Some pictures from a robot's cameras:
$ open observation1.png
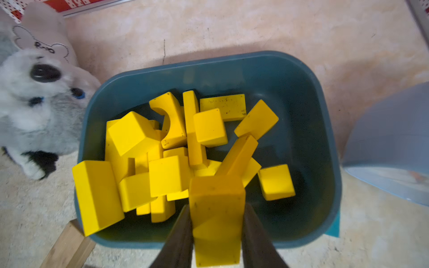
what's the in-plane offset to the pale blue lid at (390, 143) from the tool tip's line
Move 13.8 cm to the right and 2.6 cm up.

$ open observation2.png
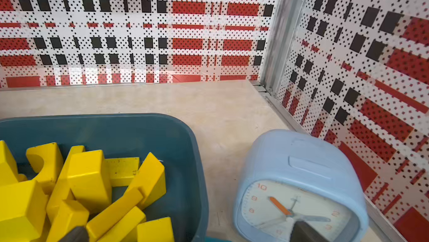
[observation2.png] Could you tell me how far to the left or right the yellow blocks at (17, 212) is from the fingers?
My estimate is 12.1 cm to the left.

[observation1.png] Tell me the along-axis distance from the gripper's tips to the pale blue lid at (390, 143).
That'd be 4.2 cm.

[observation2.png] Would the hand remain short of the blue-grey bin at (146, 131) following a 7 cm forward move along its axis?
Yes.

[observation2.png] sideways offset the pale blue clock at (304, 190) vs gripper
Around 8.7 cm to the right.

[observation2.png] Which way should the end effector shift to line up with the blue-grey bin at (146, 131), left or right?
Pretty sure it's left.

